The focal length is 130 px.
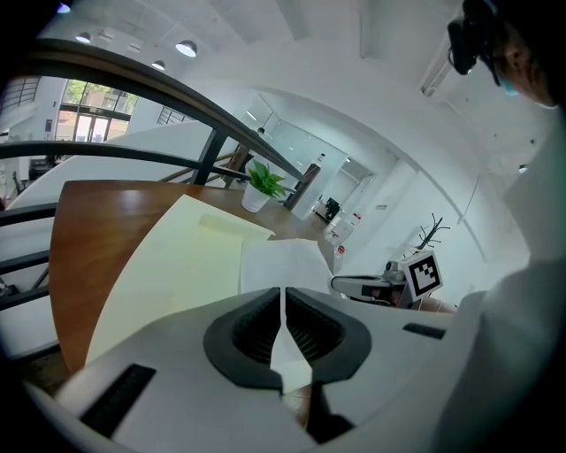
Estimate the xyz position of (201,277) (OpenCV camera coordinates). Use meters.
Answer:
(-0.129, 0.084, 0.187)

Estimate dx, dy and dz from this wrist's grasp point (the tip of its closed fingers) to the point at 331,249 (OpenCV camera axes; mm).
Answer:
(269, 82, 606)

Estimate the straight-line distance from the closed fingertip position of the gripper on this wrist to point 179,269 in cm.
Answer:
13.0

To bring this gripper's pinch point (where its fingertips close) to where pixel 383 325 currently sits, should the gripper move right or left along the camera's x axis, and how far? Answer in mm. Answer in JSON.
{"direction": "right", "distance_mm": 43}

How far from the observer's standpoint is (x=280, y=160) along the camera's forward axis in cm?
89.4

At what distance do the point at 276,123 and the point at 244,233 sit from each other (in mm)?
4715

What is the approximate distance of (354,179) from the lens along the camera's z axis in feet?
12.284

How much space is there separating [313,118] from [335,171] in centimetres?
150.9

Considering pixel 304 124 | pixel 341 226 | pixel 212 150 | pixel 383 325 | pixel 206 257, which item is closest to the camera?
pixel 383 325

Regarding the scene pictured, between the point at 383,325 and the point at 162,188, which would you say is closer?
the point at 383,325

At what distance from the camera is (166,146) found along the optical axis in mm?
1322

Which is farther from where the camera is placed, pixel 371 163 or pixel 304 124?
pixel 304 124

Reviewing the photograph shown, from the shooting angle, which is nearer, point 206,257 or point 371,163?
point 206,257

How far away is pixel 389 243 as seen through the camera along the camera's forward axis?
5.023 ft

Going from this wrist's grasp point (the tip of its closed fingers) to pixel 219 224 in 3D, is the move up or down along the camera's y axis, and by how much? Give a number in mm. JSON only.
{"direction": "up", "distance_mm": 55}

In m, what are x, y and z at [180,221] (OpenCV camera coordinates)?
(-0.162, -0.005, 0.185)

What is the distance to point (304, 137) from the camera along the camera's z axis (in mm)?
3487

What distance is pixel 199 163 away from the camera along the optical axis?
46.0 cm

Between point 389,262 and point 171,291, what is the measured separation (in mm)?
354

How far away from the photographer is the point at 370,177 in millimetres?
3174

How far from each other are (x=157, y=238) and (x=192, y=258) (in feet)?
0.251

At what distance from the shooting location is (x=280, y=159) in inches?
34.99

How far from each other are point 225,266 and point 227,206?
275mm

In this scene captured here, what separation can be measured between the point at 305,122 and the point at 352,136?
4.477 feet

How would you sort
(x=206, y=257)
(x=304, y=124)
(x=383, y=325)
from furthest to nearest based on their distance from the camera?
(x=304, y=124)
(x=206, y=257)
(x=383, y=325)

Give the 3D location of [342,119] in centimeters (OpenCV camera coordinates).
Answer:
(93.5, -161.3, 163.4)

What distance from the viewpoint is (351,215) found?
2.748 m
